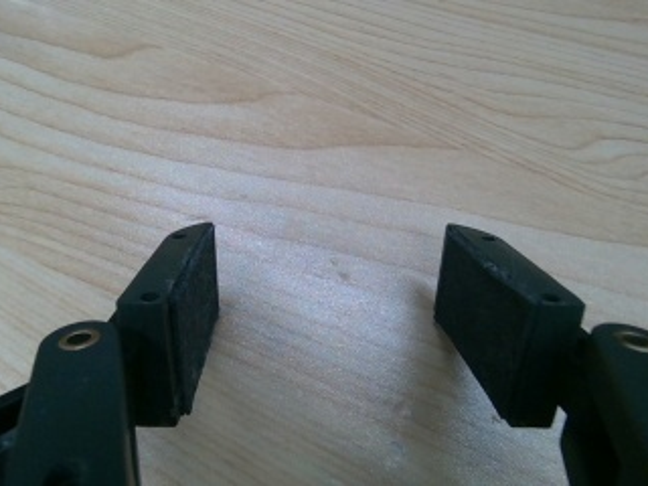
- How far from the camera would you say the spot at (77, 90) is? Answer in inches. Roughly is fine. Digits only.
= 6
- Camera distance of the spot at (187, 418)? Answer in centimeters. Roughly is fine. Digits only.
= 10
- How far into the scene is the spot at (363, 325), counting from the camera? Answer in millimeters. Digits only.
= 112
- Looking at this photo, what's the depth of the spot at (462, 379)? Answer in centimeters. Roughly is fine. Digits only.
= 11
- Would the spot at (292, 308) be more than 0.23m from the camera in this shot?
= No.
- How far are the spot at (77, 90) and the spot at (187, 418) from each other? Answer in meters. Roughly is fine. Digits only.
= 0.11
